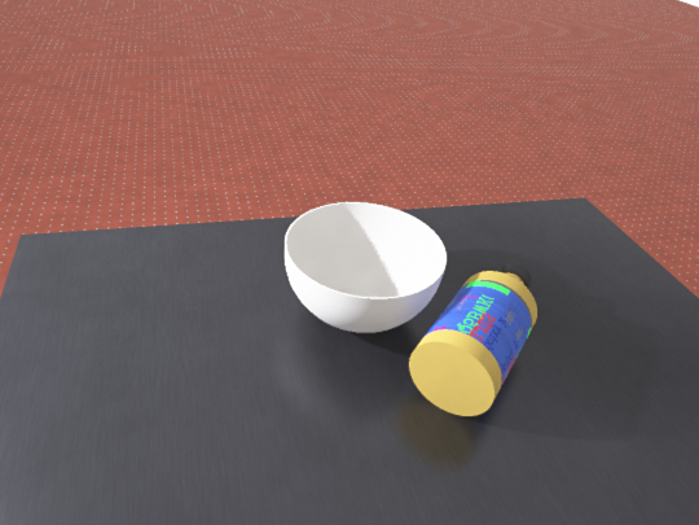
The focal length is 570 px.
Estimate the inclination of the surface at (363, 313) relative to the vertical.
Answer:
About 8 deg.
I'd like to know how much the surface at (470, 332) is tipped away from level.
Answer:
About 1 deg.
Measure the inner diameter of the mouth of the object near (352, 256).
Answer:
About 5.0 inches.
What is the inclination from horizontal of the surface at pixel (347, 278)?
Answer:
About 37 deg.
